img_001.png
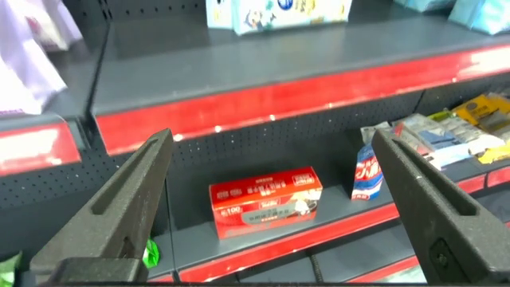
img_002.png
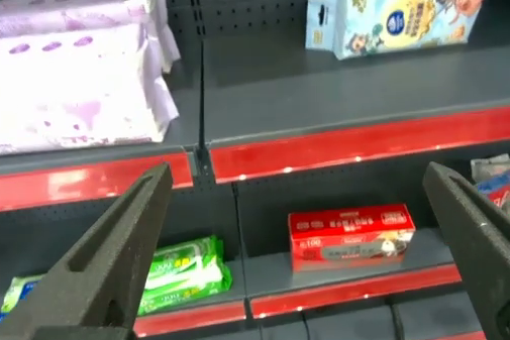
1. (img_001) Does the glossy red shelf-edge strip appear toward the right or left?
Left.
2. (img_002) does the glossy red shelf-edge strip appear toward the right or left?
Right.
